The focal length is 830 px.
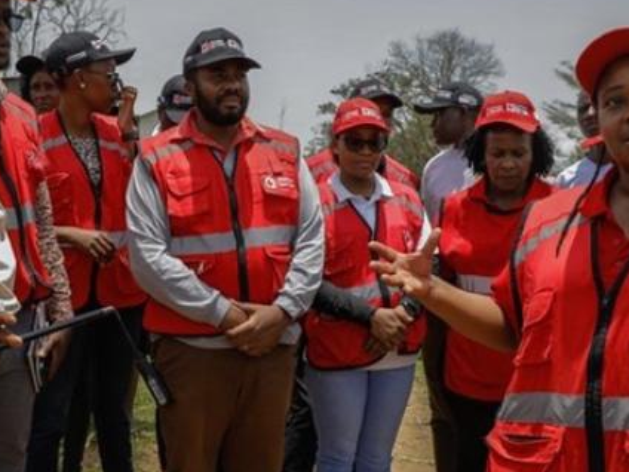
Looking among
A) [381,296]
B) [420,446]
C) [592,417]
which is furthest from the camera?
[420,446]

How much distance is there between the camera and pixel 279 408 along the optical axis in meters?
3.73

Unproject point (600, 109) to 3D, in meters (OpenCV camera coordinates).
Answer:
(0.82, -0.36, 2.42)

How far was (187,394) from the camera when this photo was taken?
358 cm

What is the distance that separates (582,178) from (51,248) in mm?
3042

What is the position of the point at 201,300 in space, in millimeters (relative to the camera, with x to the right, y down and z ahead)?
(-479, 272, 3503)

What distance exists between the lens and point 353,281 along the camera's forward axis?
13.6ft

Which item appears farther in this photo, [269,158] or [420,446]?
[420,446]

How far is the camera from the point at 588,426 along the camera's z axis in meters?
2.17

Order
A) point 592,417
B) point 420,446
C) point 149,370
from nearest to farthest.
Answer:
point 592,417
point 149,370
point 420,446

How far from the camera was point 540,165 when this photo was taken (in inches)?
164

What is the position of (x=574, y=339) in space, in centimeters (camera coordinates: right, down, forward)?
(69, 27, 224)

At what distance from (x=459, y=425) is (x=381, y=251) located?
62.5 inches

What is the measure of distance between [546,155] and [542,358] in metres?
2.11

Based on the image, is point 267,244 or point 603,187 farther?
point 267,244

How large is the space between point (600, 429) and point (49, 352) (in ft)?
7.08

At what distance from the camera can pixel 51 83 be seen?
5.80 meters

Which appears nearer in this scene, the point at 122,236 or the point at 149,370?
the point at 149,370

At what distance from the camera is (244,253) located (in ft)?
12.2

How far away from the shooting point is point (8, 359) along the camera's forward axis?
312 centimetres

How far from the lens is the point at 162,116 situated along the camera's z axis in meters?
5.97

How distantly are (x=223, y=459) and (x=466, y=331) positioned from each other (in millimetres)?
1570

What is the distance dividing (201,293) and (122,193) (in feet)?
4.12
